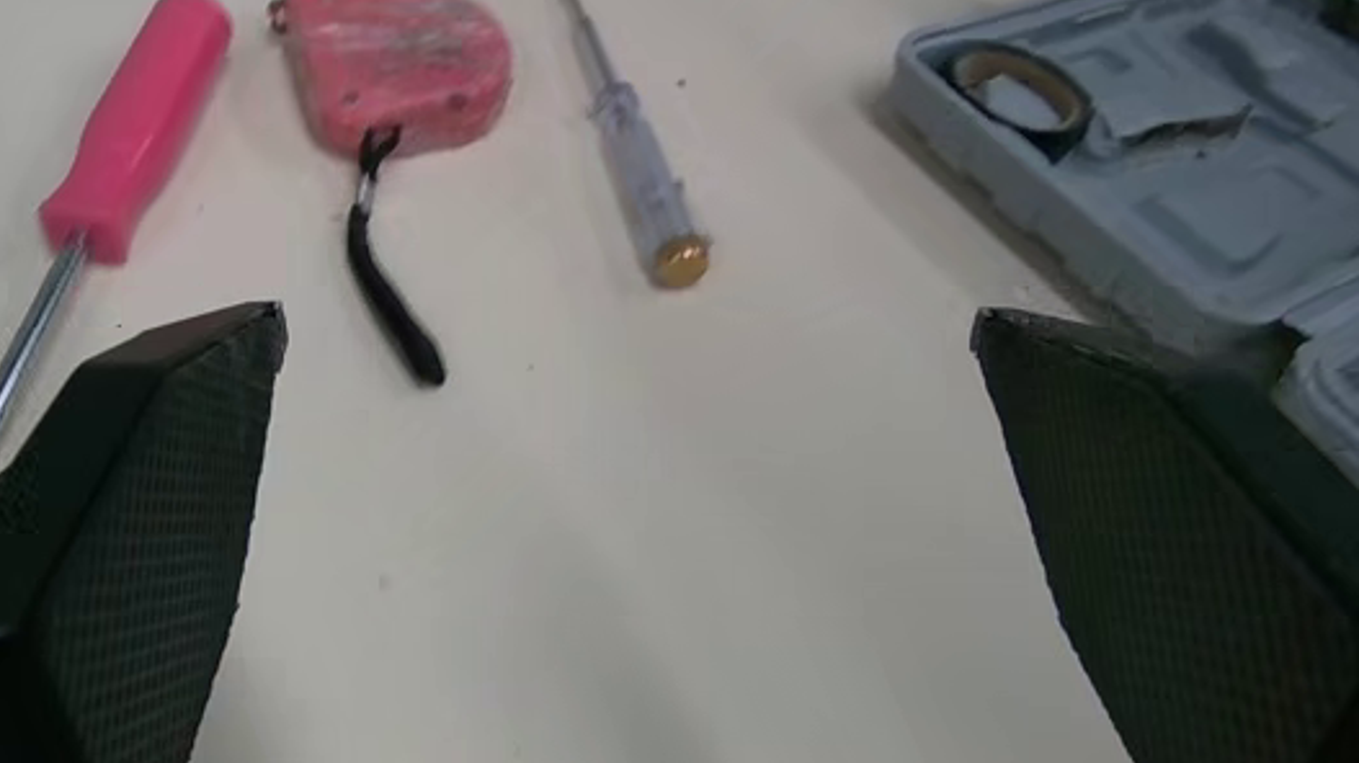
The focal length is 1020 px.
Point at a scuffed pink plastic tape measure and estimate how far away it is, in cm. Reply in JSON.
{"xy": [135, 135], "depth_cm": 22.9}
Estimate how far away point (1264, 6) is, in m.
0.347
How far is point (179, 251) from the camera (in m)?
0.222
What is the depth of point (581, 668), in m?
0.169
